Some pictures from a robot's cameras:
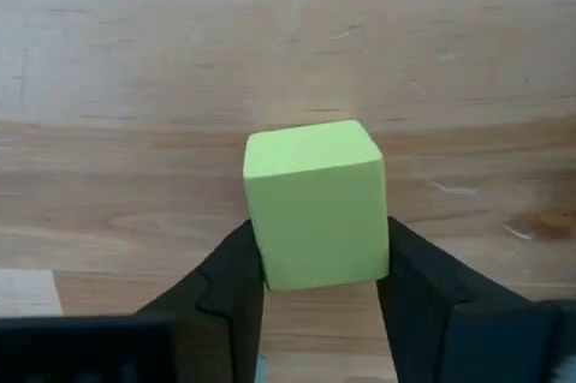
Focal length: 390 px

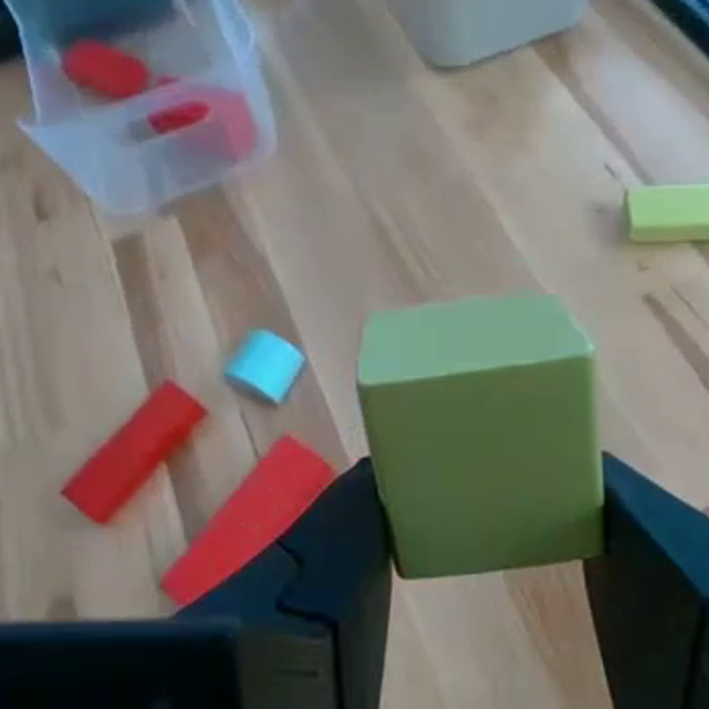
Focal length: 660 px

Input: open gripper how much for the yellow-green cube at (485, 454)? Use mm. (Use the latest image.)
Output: 29 mm
